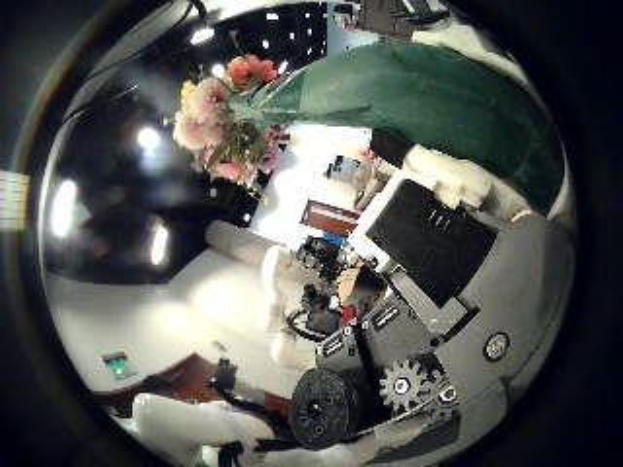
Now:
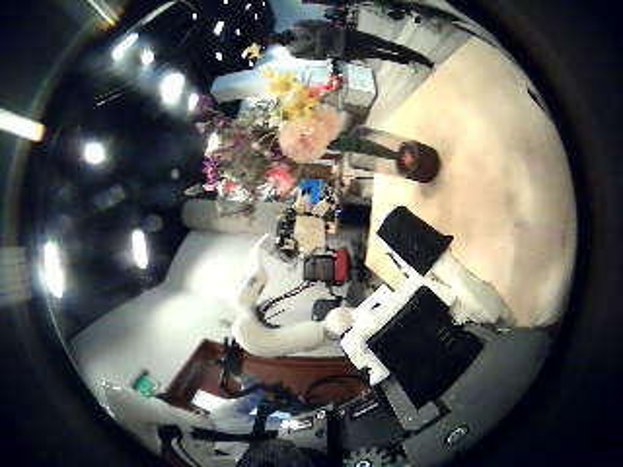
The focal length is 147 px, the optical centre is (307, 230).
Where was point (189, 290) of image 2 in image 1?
[189, 301]
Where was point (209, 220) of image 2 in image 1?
[230, 245]
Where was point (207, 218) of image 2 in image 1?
[228, 242]
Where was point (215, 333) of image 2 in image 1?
[205, 351]
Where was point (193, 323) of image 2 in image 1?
[185, 333]
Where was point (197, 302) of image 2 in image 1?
[194, 314]
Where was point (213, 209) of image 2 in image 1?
[237, 235]
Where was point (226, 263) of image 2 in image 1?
[235, 289]
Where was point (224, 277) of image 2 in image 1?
[229, 302]
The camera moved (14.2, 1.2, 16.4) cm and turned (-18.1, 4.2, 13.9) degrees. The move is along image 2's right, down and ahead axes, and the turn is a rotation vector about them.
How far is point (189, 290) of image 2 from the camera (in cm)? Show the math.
Match in image 1: (189, 301)
Lens distortion: too large to triangulate
Depth: about 180.9 cm
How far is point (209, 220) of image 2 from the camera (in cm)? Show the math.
Match in image 1: (230, 245)
Lens distortion: too large to triangulate
Depth: about 254.1 cm
